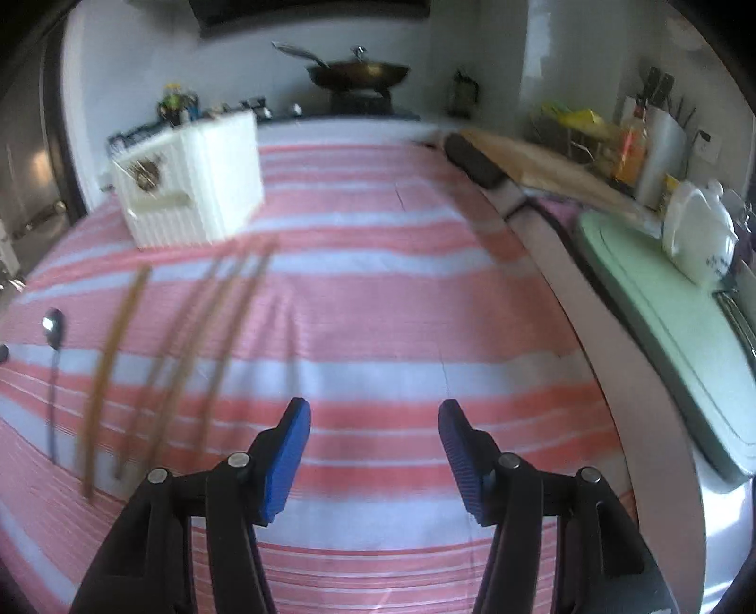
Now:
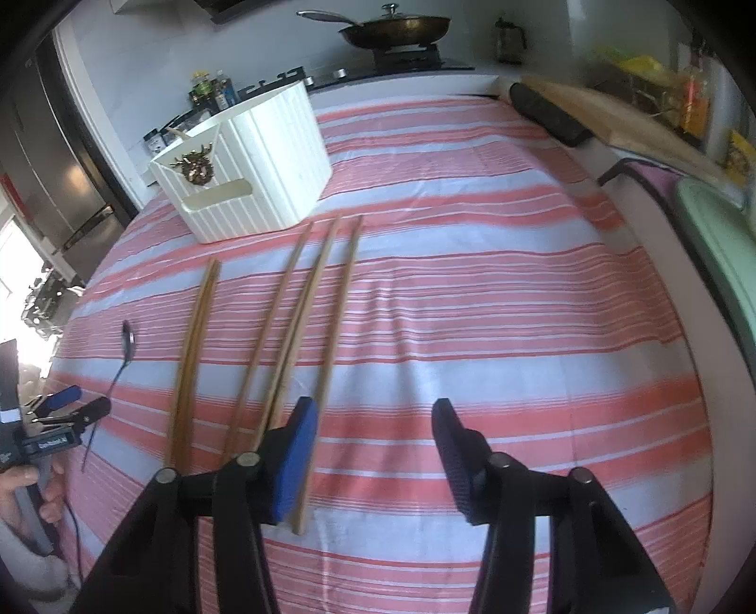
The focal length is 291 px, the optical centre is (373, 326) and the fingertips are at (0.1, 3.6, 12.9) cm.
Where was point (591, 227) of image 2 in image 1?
[490, 256]
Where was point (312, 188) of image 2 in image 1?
[241, 209]
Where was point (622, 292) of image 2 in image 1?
[513, 311]
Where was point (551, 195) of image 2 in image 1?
[455, 230]
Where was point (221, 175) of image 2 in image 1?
[167, 186]
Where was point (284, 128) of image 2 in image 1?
[228, 152]
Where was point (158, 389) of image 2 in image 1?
[81, 374]
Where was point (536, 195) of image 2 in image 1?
[441, 229]
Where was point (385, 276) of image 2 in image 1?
[289, 288]
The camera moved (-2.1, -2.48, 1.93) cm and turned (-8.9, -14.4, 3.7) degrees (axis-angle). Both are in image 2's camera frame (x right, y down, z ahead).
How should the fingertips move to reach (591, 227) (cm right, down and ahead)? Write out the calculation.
Match in image 1: (490, 256)
Lens distortion: too large to triangulate
Depth by eye ≈ 17.5 cm
Right of the camera ≈ 17.5 cm
Down from the camera ≈ -7.9 cm
From the fingertips = (right, down, depth) − fingertips = (17.5, -7.9, 17.5) − (0.1, 3.6, 12.9) = (17.4, -11.5, 4.6) cm
Is that point where the fingertips would close? no
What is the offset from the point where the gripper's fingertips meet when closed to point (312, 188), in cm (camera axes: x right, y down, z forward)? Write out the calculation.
Match in image 1: (241, 209)
Lens distortion: significant, but it mostly cancels in the depth
With the camera's turn undone = (241, 209) rotated by (8.9, 14.4, -3.7) degrees = (307, 172)
Shift in y = 172 − 188 = -16 px
Pixels from centre = 172 − 326 = -154 px
Depth = (focal length × move down − pixels from centre × move ahead) ÷ shift = (291 × (-2.48) − (-154) × 1.93) ÷ (-16) = (-721.68 − (-297.22)) ÷ (-16) = -424.46 ÷ (-16) = 26.5 cm
Right of the camera ≈ -6.2 cm
Down from the camera ≈ -13.8 cm
From the fingertips = (right, down, depth) − fingertips = (-6.2, -13.8, 26.5) − (0.1, 3.6, 12.9) = (-6.3, -17.4, 13.6) cm
Is that point where the fingertips would close? no
